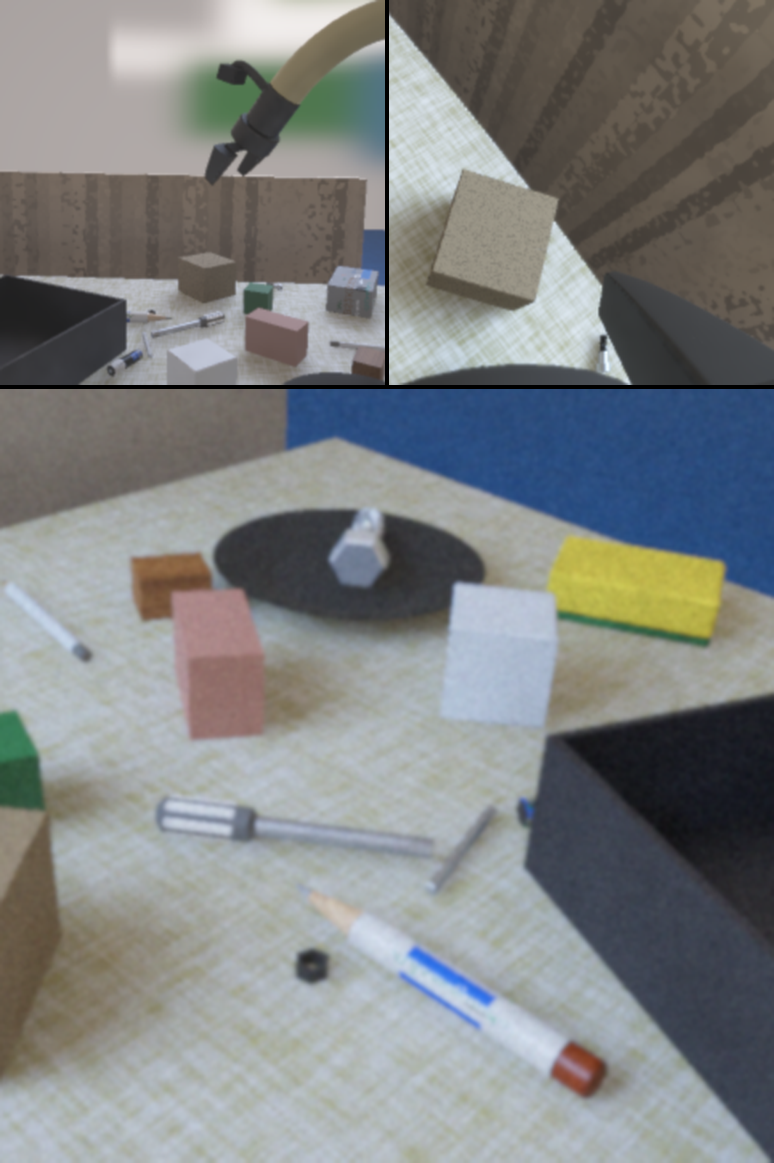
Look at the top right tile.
| the box @ column 494, row 242 vs the bolt @ column 602, row 355 closest | The box. |
| the surface at column 737, row 84 vs the surface at column 595, row 314 farther | The surface at column 737, row 84. |
| distance from camera to the surface at column 429, row 8 | 81 cm. |
| the surface at column 575, row 295/the surface at column 607, row 178 closer to camera | The surface at column 575, row 295. |
| depth gap the surface at column 528, row 4 vs the surface at column 499, row 215 | 30 cm. |
